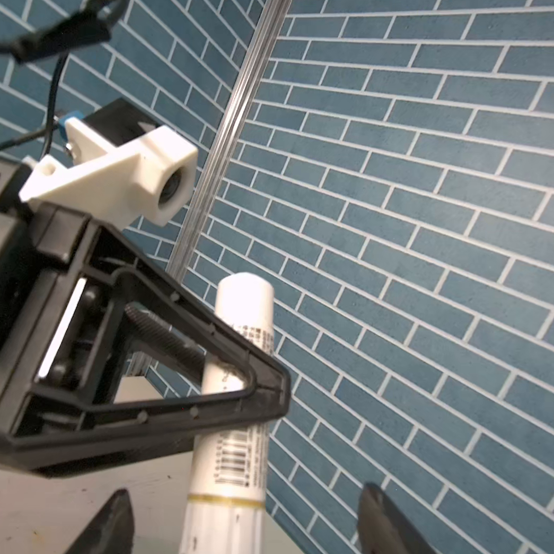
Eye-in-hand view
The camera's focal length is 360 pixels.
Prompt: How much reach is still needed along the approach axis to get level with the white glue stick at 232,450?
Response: approximately 1.8cm

